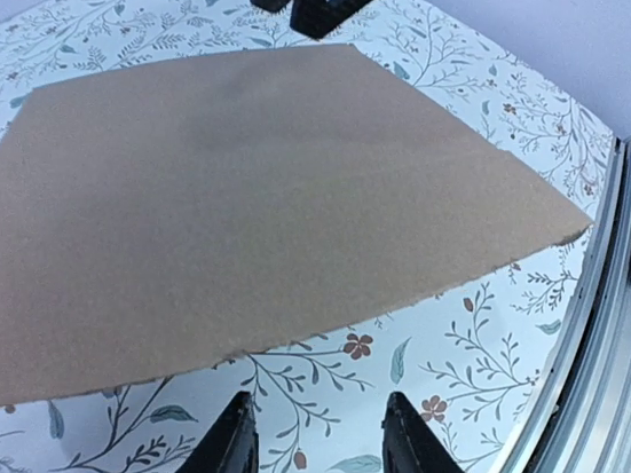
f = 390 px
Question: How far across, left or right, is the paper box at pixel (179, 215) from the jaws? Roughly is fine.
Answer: The horizontal offset in the image from the tool tip to the paper box at pixel (179, 215) is 5 centimetres to the left.

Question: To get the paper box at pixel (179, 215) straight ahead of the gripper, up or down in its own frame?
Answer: To aim directly at the paper box at pixel (179, 215), the end effector must shift, in its own frame, up.

